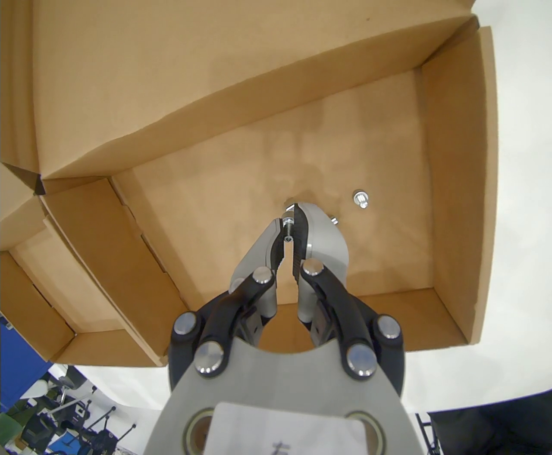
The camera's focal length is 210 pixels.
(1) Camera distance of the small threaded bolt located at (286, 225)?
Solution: 5.0 in
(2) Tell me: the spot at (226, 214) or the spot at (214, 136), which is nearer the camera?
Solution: the spot at (214, 136)
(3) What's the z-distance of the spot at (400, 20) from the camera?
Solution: 3.4 in
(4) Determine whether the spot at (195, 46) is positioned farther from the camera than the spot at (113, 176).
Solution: no
